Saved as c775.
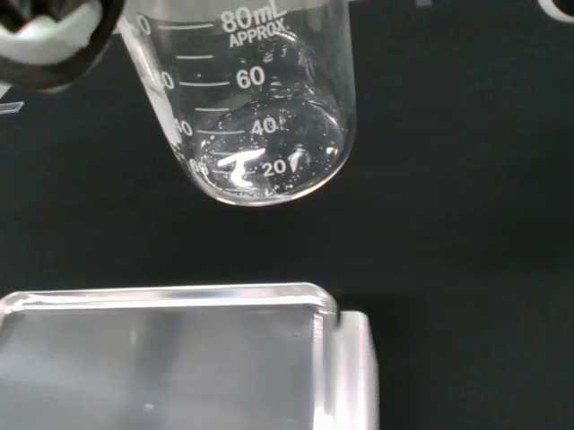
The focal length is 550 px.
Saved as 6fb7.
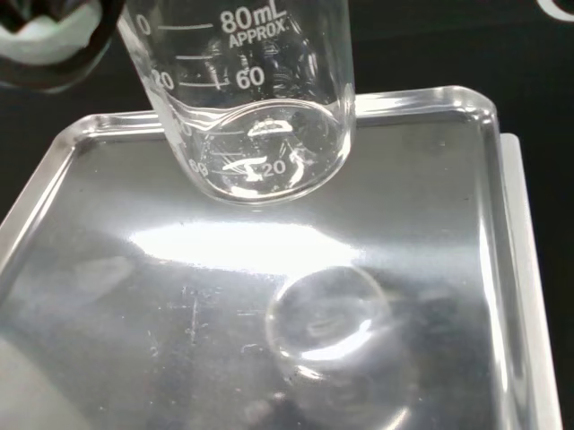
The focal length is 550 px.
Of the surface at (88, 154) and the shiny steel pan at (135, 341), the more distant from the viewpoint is the surface at (88, 154).
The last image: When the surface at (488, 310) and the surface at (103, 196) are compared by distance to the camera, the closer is the surface at (488, 310).
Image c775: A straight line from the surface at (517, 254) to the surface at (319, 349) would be 17.5 centimeters long.
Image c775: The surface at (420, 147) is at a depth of 44.9 centimeters.
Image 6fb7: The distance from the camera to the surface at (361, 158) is 20.6 centimeters.
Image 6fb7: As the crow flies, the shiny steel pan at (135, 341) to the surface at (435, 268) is 9.7 centimeters.
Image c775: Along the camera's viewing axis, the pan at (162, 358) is 25.9 centimeters out.
